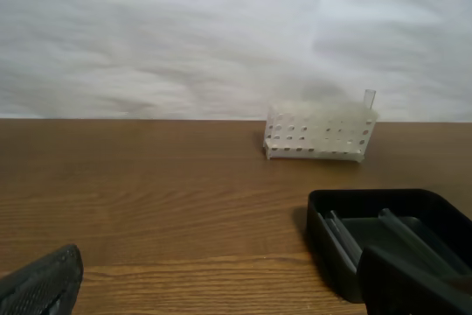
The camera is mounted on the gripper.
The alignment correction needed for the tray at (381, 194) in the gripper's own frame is 20.7 cm right and 13.2 cm down.
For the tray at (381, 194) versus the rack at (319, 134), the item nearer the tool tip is the tray.
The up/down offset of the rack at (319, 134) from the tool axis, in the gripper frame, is 10.5 cm down.
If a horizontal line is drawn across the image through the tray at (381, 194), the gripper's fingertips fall below it.
